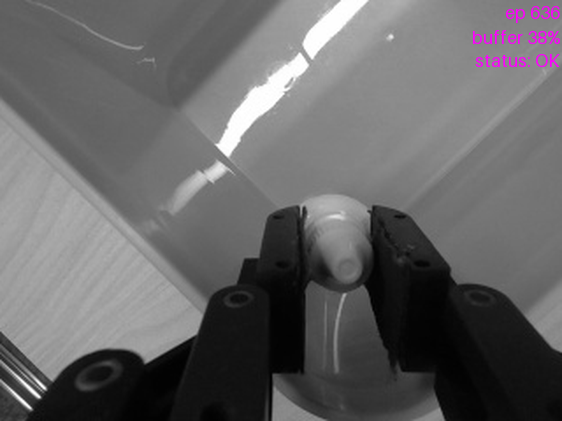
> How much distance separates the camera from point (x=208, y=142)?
roughly 0.204 m
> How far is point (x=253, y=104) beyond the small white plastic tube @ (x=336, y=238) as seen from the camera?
roughly 0.106 m
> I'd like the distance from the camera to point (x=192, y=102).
roughly 0.204 m
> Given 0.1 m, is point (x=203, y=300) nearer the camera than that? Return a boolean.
true
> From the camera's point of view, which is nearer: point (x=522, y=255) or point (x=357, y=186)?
point (x=522, y=255)
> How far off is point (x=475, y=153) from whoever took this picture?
roughly 0.189 m
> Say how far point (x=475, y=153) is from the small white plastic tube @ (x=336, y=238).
roughly 0.132 m
